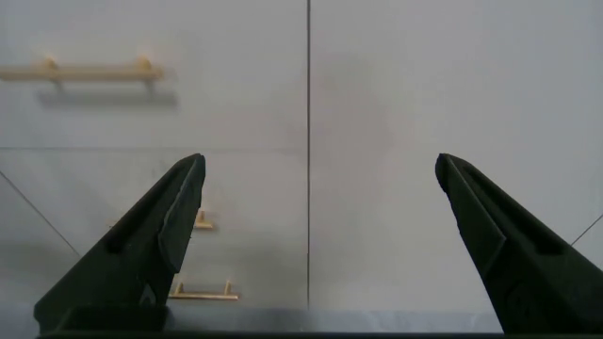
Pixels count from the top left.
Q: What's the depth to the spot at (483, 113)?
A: about 33.4 centimeters
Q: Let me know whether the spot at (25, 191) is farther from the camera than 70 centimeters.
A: no
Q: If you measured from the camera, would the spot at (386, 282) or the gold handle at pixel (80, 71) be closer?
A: the gold handle at pixel (80, 71)
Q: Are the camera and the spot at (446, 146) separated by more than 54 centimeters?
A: no
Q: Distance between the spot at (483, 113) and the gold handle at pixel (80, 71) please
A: about 40.7 centimeters
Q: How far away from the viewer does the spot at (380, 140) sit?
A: about 36.2 centimeters
